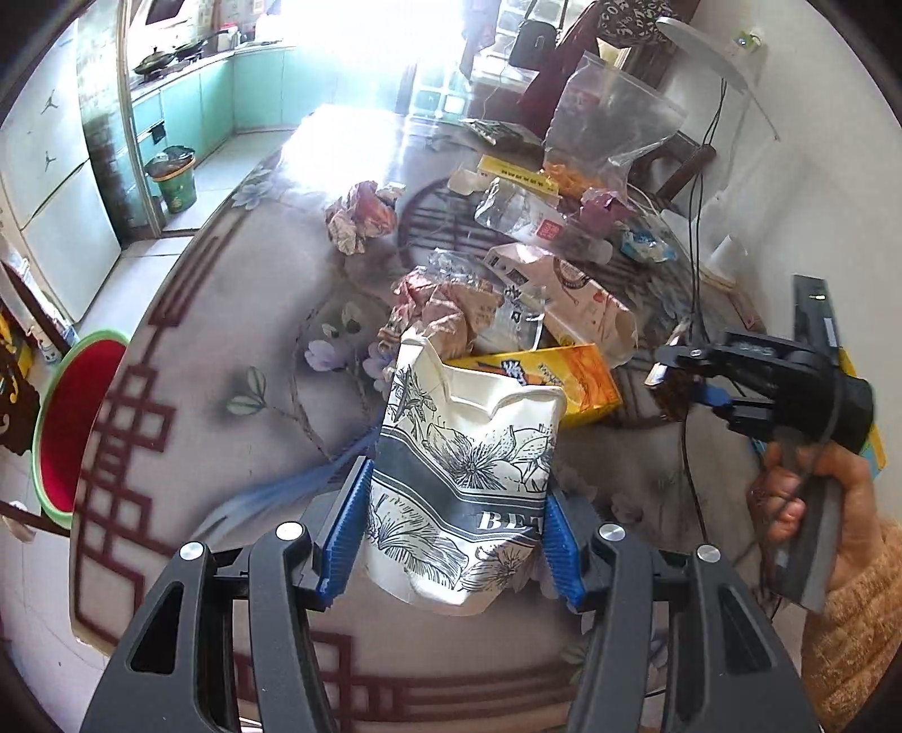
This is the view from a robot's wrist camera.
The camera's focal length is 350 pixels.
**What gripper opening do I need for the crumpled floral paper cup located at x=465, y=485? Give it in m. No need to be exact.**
0.05 m

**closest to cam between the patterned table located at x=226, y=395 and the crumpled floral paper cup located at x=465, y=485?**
The crumpled floral paper cup

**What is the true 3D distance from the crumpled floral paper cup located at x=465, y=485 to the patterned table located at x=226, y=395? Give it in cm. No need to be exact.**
21 cm

